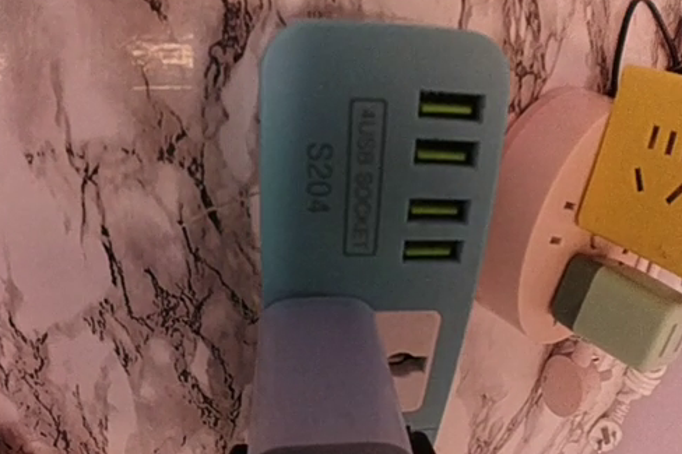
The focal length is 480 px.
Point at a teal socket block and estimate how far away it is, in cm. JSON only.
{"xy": [614, 305], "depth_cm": 13.6}
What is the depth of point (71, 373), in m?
0.120
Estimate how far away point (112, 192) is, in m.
0.108
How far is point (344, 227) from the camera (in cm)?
9.7
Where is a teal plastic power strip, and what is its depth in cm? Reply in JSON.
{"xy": [383, 116], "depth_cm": 8.8}
